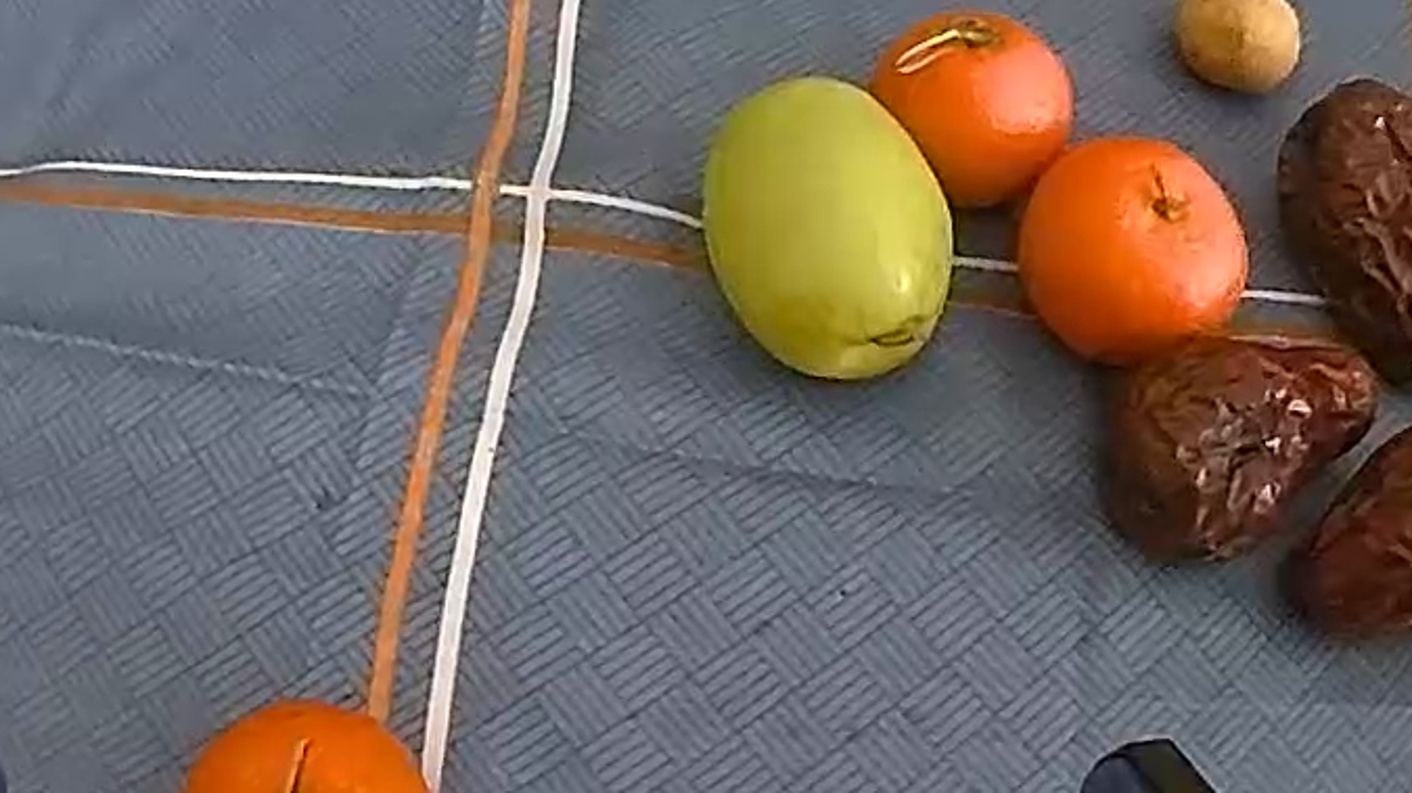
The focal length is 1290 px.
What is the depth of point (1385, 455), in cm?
17.2
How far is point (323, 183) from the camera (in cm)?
23.9
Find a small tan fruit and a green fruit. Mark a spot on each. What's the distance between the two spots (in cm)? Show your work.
Small tan fruit: pixel (1235, 28), depth ~ 21.9 cm
Green fruit: pixel (827, 218), depth ~ 19.2 cm
Difference in the image plane ~ 10.3 cm
Depth difference = 21.9 - 19.2 = 2.7 cm
Straight-line distance = sqrt(difference in the image plane**2 + depth difference**2) = sqrt(10.3**2 + 2.7**2) = 10.6 cm
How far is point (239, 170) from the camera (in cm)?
24.3
